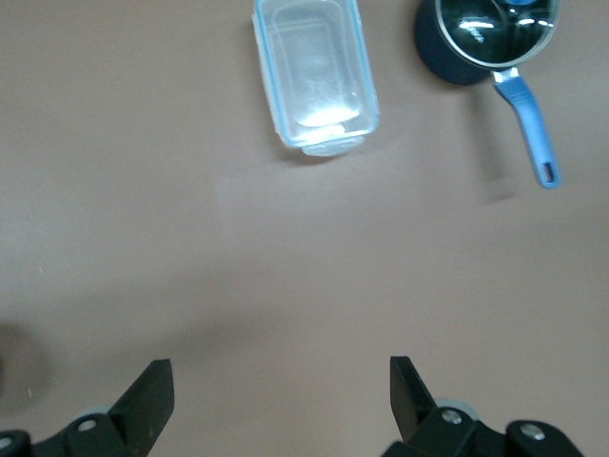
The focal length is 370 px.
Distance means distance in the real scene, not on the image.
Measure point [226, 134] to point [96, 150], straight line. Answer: I'd say 18.2 cm.
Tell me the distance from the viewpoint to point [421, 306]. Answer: Approximately 57.4 cm.
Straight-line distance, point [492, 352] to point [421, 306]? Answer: That's roughly 14.6 cm.
